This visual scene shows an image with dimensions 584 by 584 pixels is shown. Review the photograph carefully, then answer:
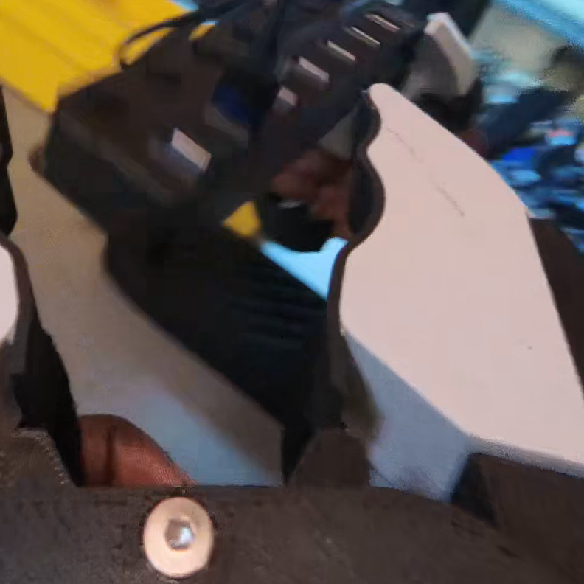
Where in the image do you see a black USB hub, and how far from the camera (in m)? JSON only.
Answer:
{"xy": [211, 125], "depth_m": 0.160}

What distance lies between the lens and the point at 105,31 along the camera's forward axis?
0.387 metres

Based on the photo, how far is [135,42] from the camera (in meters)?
0.393

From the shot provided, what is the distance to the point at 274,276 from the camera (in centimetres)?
40.8

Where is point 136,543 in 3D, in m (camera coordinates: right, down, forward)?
(-0.014, 0.020, 0.055)

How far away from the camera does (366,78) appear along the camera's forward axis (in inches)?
7.11

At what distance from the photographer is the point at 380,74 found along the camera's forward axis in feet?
0.629

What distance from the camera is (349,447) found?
6.7 cm

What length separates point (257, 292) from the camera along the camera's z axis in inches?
14.95

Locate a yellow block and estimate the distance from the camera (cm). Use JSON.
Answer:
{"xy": [59, 33], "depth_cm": 39.4}

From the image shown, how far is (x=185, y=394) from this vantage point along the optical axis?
0.984 feet
